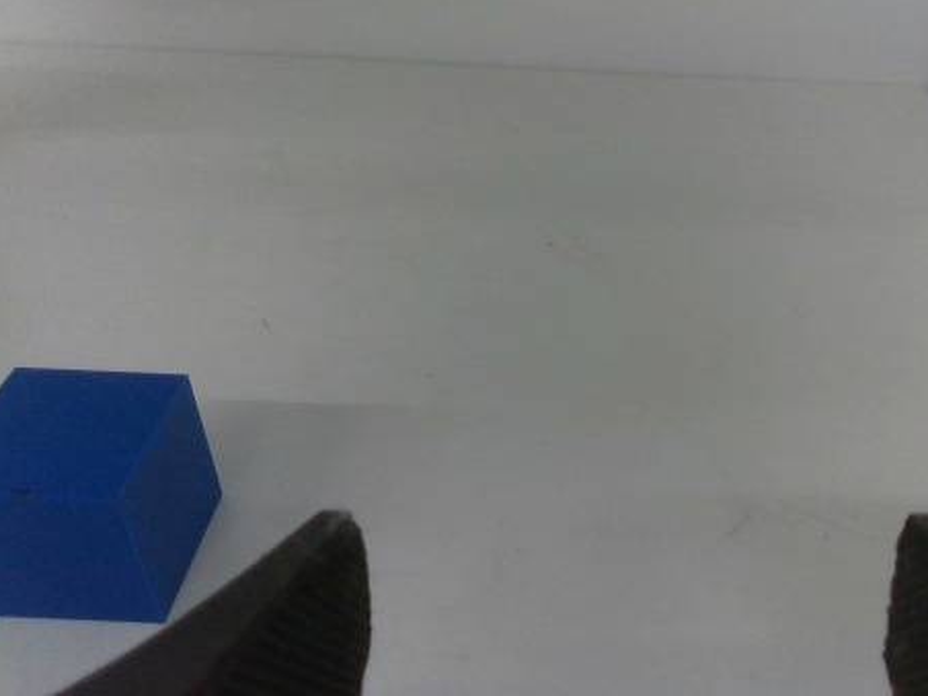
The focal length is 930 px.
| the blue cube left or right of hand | left |
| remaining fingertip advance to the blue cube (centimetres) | 11 |
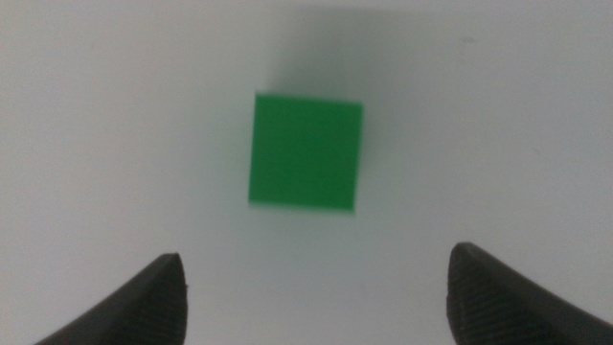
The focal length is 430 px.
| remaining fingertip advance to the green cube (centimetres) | 8 |
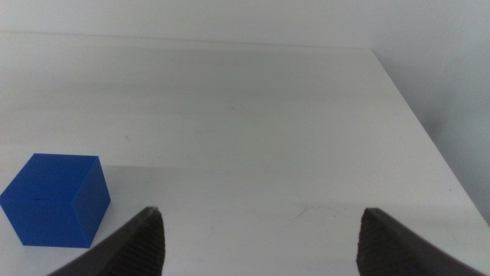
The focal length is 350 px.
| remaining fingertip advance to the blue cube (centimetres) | 11 |
